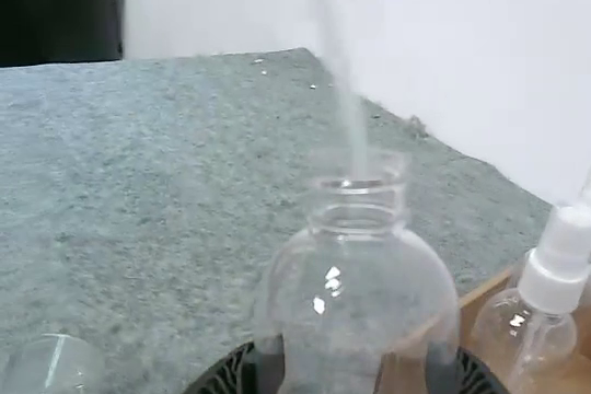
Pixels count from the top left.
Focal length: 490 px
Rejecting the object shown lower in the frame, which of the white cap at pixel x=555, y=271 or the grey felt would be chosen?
the grey felt
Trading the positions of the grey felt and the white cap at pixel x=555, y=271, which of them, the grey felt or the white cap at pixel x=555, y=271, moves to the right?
the grey felt
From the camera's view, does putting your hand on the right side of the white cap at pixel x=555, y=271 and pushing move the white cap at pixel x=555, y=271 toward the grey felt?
yes
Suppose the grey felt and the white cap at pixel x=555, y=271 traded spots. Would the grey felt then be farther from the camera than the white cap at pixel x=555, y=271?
no
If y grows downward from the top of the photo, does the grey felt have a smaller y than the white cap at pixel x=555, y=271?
yes
